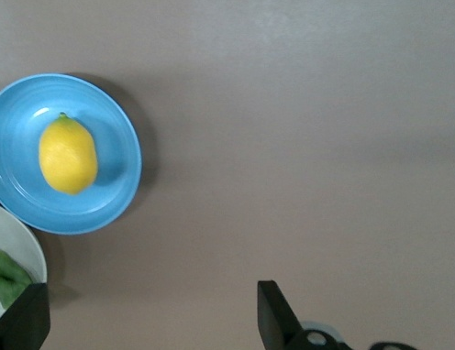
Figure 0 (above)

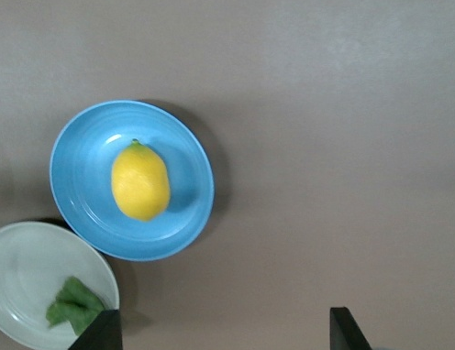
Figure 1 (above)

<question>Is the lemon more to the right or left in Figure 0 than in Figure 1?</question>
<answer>Left</answer>
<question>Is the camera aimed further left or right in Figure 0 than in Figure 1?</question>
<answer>Right</answer>
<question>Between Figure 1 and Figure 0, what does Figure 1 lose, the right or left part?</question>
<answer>Right</answer>
